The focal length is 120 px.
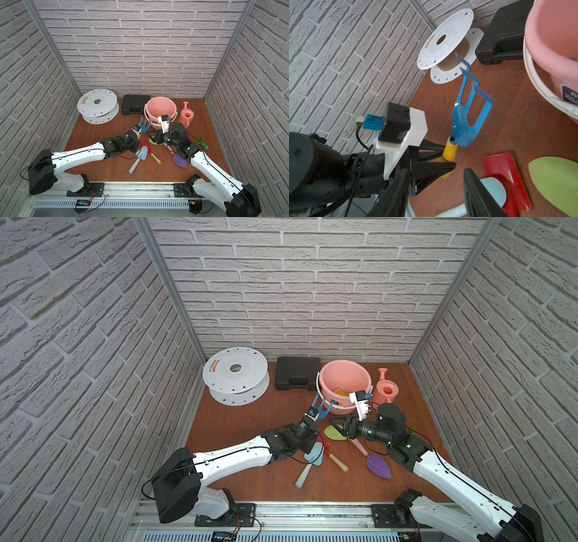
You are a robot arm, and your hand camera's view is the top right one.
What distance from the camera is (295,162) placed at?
12.2cm

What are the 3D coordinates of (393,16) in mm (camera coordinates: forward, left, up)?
(674, 223, 474)

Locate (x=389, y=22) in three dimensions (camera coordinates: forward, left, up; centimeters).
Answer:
(66.9, 24.0, 44.1)

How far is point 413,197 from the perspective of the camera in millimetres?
401

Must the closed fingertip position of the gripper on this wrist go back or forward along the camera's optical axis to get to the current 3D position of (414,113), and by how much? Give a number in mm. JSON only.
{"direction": "forward", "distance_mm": 62}

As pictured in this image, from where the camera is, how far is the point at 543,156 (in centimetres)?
21.8

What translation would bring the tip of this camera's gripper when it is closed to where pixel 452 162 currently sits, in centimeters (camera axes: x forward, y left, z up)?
(10.5, -2.8, -3.3)

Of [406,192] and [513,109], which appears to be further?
[513,109]

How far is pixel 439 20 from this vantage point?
651mm

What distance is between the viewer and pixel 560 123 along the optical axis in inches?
8.82

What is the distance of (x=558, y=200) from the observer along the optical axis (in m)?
0.19

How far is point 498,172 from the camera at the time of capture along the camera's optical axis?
25.5cm

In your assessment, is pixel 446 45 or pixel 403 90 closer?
pixel 446 45

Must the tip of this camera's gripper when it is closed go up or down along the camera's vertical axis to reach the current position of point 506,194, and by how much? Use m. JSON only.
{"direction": "down", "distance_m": 0.104}

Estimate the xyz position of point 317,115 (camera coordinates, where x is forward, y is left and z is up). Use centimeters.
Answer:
(58.0, 53.8, -3.1)

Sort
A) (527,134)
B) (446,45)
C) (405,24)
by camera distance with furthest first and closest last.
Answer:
(405,24), (446,45), (527,134)

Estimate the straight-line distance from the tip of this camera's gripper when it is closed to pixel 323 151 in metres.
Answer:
0.14

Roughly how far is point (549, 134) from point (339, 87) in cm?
79.0

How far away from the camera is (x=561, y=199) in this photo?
184 mm

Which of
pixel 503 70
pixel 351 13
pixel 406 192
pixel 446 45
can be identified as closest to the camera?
pixel 406 192

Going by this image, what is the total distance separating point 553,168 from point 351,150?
0.84 metres

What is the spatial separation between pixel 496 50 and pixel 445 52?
17.8 centimetres

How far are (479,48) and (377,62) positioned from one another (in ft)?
1.78

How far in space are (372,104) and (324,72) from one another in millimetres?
241

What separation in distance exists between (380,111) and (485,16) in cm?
70.4

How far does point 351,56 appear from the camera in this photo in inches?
23.82

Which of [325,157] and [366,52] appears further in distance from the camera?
[366,52]
